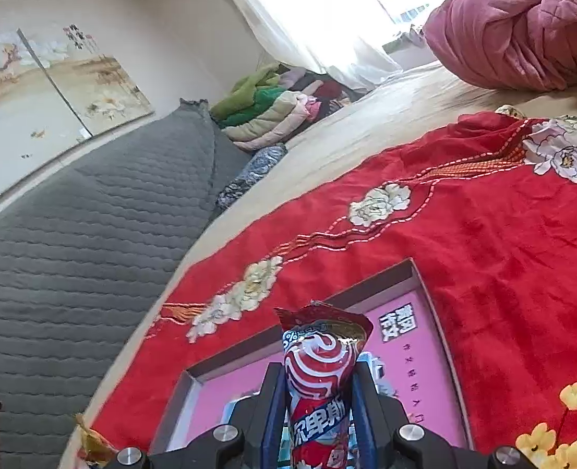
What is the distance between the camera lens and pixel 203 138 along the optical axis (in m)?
1.634

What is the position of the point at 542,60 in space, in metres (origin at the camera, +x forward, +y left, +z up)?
(0.378, -0.433, 0.345)

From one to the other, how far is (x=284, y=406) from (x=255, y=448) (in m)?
0.029

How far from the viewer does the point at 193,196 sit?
1.330 meters

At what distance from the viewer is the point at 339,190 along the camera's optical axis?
567mm

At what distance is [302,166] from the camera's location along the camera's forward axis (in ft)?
3.270

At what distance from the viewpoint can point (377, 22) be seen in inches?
101.19

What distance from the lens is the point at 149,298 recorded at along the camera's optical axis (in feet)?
2.991

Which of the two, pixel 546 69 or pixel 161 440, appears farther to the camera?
pixel 546 69

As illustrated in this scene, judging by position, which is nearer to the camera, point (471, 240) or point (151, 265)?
point (471, 240)

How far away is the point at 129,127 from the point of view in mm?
1536

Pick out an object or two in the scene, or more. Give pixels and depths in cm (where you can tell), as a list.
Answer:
- red lollipop packet (321, 425): 9.6 cm
- tray (444, 357)

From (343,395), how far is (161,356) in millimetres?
498

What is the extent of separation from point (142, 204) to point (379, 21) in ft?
9.268

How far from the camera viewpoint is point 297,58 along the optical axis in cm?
230.3

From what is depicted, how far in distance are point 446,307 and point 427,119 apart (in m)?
0.575

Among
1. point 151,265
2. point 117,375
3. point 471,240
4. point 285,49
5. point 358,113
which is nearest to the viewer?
point 471,240

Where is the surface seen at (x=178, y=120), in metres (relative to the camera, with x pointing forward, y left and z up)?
(1.629, 0.612, 0.644)
